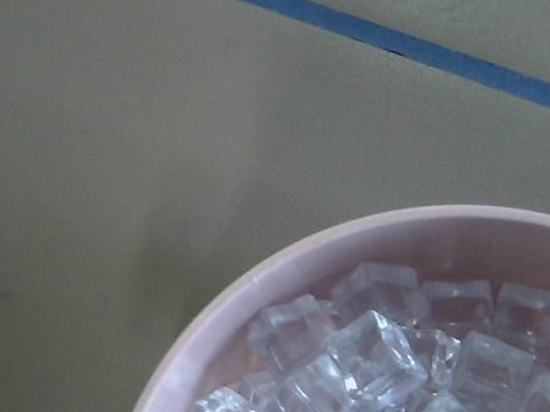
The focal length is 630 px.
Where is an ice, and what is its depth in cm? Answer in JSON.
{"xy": [384, 289], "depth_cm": 22.8}
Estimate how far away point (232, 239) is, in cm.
28.1
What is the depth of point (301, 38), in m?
0.28
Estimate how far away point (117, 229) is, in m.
0.29
